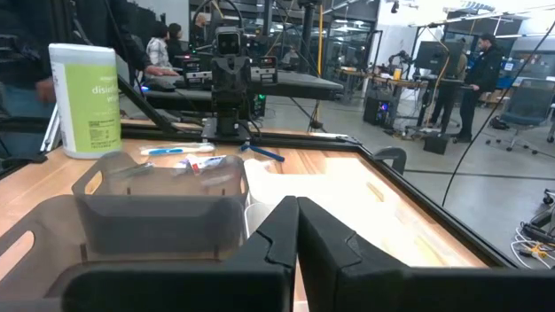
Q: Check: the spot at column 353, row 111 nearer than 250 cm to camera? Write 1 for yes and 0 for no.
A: 0
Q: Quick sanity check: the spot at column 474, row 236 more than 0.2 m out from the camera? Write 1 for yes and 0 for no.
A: 1
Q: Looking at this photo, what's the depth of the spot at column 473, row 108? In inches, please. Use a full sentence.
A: The spot at column 473, row 108 has a depth from the camera of 154.4 in.
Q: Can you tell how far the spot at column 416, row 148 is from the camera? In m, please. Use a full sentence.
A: Looking through the camera, the spot at column 416, row 148 is about 3.905 m away.
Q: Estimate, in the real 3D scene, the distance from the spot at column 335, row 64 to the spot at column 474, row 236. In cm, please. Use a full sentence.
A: The distance of the spot at column 335, row 64 from the spot at column 474, row 236 is about 467.6 cm.
